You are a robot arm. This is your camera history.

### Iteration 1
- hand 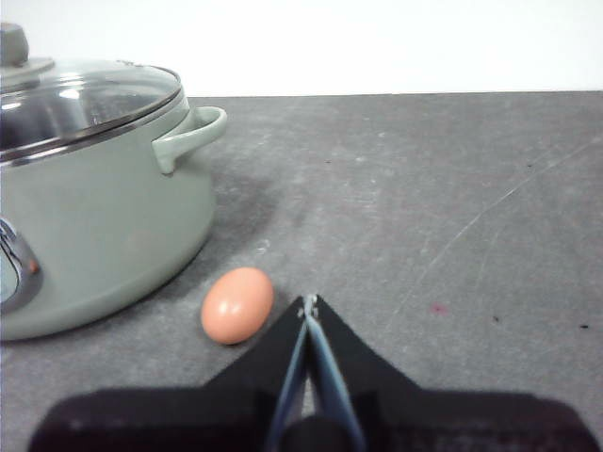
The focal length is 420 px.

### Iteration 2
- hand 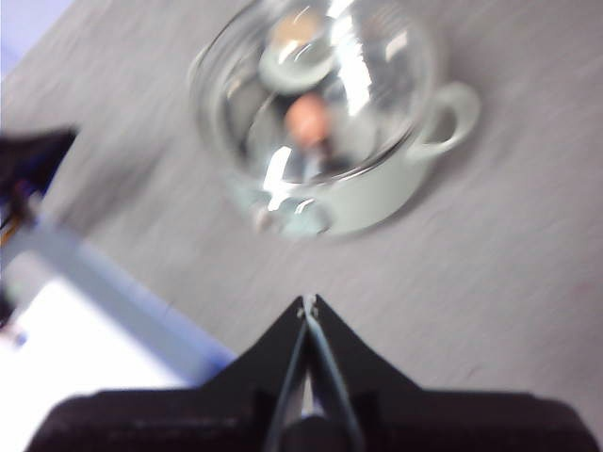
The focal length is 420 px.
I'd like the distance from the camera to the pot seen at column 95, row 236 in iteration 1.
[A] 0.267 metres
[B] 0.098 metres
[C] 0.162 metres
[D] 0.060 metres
[A] 0.267 metres
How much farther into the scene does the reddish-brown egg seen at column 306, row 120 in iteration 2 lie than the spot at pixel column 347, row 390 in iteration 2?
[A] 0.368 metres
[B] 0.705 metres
[A] 0.368 metres
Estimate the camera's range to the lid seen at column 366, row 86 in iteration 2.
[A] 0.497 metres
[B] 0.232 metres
[A] 0.497 metres
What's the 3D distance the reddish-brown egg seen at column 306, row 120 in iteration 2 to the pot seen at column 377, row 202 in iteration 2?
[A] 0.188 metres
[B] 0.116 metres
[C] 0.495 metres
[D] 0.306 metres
[B] 0.116 metres
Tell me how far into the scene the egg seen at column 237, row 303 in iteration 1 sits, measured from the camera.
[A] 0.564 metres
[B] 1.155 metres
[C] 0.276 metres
[C] 0.276 metres
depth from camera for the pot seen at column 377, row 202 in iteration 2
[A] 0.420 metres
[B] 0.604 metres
[A] 0.420 metres
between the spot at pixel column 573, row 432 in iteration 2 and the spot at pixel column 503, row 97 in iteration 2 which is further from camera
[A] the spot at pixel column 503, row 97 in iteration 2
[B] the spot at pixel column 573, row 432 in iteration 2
[A] the spot at pixel column 503, row 97 in iteration 2
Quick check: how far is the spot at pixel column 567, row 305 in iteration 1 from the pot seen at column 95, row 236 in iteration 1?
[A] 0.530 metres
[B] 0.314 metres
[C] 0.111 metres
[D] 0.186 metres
[B] 0.314 metres
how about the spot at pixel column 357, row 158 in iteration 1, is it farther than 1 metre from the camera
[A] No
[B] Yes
[A] No
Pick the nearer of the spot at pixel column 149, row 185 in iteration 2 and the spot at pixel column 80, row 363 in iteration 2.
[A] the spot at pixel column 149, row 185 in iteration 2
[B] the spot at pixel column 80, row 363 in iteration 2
[B] the spot at pixel column 80, row 363 in iteration 2
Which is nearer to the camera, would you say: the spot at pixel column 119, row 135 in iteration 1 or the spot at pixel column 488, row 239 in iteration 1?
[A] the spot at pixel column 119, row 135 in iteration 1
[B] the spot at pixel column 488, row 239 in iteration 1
[A] the spot at pixel column 119, row 135 in iteration 1
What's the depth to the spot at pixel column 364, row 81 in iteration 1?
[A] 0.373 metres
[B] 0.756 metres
[B] 0.756 metres
